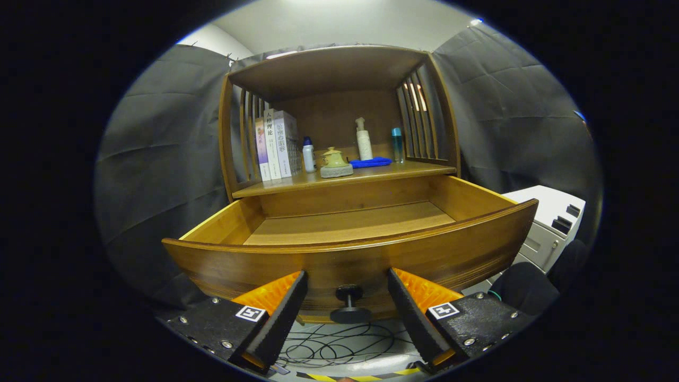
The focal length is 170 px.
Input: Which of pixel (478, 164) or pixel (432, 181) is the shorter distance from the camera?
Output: pixel (432, 181)
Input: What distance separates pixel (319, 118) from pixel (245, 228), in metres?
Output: 0.536 metres
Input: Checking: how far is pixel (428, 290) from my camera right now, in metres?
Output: 0.093 metres
